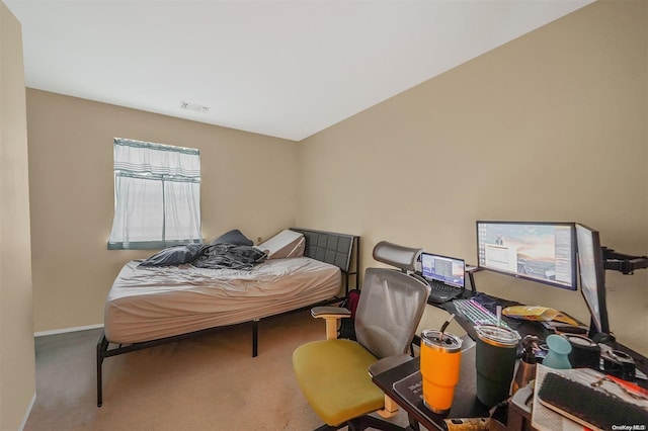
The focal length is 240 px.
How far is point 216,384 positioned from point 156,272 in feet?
4.24

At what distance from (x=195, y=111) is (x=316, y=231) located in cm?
227

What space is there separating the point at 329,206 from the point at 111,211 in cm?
279

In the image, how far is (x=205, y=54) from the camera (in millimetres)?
1986

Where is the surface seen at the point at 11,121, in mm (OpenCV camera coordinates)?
(-1853, -556, 1449)

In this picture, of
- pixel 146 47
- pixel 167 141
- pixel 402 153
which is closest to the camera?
pixel 146 47

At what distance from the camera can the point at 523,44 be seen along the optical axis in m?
1.72

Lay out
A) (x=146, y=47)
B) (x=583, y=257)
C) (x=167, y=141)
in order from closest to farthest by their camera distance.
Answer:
(x=583, y=257) → (x=146, y=47) → (x=167, y=141)

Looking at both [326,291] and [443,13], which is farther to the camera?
[326,291]

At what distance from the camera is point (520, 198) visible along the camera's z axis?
173cm

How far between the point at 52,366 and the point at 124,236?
4.65ft

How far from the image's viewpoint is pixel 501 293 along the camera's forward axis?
183 cm

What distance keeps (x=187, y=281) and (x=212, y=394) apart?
96 cm

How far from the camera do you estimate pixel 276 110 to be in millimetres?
3086

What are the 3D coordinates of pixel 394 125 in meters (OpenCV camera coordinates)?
(0.76, -0.97, 2.65)

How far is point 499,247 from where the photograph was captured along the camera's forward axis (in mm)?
1683

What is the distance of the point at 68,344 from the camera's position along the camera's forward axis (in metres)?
2.54

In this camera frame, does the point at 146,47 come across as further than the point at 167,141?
No

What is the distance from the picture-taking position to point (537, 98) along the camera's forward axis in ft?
5.41

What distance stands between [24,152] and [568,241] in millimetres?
3415

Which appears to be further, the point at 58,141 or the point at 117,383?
the point at 58,141

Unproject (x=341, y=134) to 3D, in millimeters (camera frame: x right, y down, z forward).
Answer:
(247, -1136, 3404)

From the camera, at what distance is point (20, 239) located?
1.56 metres
